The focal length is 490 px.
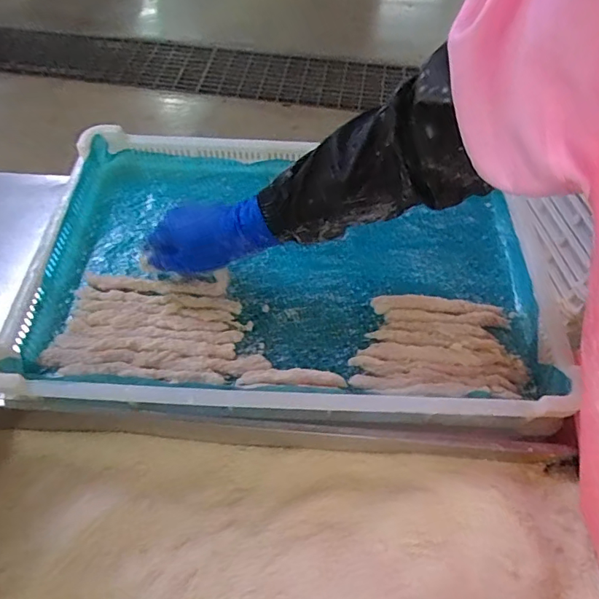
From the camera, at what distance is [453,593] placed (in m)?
0.425

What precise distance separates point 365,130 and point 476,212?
270mm

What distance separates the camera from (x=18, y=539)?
44.4 cm

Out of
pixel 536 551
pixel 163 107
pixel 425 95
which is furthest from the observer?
pixel 163 107

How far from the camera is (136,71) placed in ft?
7.961

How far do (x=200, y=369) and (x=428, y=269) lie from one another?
29.8cm

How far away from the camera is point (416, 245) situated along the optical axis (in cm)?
62.4

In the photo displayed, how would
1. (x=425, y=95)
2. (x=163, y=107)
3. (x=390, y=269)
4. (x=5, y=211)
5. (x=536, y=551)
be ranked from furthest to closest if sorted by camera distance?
(x=163, y=107)
(x=5, y=211)
(x=390, y=269)
(x=536, y=551)
(x=425, y=95)

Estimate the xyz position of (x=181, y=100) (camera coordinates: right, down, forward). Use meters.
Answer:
(-0.548, -0.929, 2.313)

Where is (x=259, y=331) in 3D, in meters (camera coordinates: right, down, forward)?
(-0.044, 0.036, 0.547)

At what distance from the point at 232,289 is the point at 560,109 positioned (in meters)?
0.395

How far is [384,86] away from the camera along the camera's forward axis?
2.392 metres

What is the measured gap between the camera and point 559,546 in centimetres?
43.4

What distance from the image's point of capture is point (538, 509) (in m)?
0.455

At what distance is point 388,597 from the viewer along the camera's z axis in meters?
0.434

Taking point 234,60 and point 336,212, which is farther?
point 234,60

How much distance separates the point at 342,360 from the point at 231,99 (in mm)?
2081

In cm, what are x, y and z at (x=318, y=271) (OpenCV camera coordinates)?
(2.4, -3.4, 59.4)

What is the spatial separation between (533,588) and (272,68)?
7.936 ft

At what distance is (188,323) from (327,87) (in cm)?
209.9

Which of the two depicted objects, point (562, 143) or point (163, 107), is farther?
point (163, 107)

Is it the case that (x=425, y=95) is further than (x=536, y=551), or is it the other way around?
(x=536, y=551)

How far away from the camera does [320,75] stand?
2.359 metres
